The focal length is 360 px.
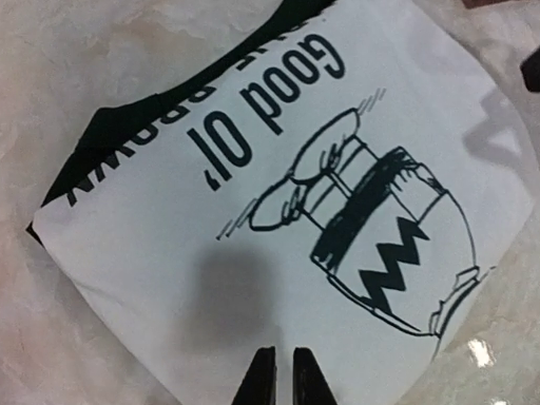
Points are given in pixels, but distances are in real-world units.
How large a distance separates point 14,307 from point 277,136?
180mm

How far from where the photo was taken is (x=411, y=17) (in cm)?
19.8

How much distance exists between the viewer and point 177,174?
0.161 metres

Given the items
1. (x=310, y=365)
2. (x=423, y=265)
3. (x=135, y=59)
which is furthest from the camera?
(x=135, y=59)

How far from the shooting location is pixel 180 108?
0.166 m

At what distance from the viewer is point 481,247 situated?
0.185 meters

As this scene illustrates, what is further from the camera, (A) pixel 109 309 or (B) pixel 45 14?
(B) pixel 45 14

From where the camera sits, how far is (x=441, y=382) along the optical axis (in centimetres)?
20.6

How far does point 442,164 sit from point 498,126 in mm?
56

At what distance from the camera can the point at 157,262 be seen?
0.154m

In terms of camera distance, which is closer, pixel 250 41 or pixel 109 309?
pixel 109 309

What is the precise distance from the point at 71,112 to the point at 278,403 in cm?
19.5

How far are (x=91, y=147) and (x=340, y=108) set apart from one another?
5.27 inches

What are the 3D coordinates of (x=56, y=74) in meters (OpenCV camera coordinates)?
(-0.136, -0.078, 0.190)

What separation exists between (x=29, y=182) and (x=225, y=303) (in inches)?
5.31

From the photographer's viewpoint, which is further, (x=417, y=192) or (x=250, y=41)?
(x=250, y=41)

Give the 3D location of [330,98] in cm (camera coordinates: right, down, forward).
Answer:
(3.1, -5.3, 17.6)

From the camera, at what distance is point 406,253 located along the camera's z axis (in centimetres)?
17.5

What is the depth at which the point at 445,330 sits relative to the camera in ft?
0.565

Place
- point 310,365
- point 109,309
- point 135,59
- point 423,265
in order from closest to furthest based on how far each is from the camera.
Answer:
point 310,365 → point 109,309 → point 423,265 → point 135,59

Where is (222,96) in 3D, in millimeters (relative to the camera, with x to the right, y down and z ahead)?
(-23, -50, 164)

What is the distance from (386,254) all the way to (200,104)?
0.117 m

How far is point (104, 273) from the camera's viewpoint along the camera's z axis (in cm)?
14.7
